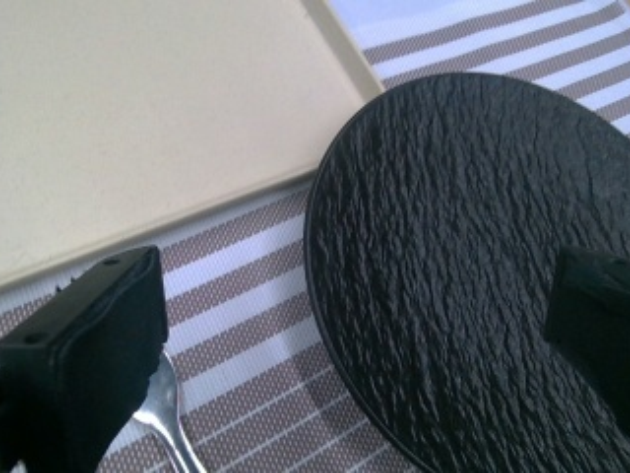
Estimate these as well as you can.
Camera-to-beige tray located at (97, 129) range? Use inches. 8.0 inches
What's the range from the camera to the black textured plate located at (491, 257)? Use inches. 8.2 inches
I'm trying to figure out how much farther back the surface at (282, 93) is than the silver fork located at (162, 420). Any idea? Use inches. 2.7 inches
I'm wondering how far the beige tray located at (97, 129) is from the silver fork located at (162, 420). Use inches. 5.3 inches
Estimate the depth separation of the surface at (148, 223) relative to the surface at (345, 359). Use inches. 1.1 inches
I need to know: is the surface at (569, 34) over 20 inches from the camera? (Y/N) N
how far away is the black textured plate located at (491, 257) from the surface at (595, 432)
Use inches. 3.4 inches
Using depth, how far is the surface at (148, 223) from the surface at (345, 359)? Use inches. 4.1 inches
